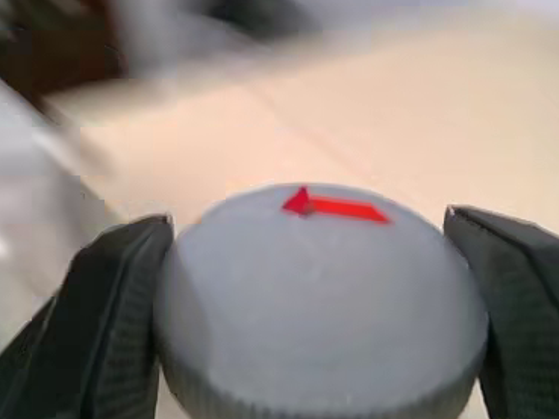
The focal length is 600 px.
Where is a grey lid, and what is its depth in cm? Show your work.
Pixel: (318, 322)
Opposite edges: (157, 302), (483, 350)
Size in pixels = sqrt((483 - 157)**2 + (350 - 302)**2) = 330 px
Real size ~ 4.5 cm
Distance = focal length * real size / size in pixels = 600 * 4.5 / 330 = 8.2 cm
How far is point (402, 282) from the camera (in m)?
0.086
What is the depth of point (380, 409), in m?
0.070
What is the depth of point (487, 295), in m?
0.086
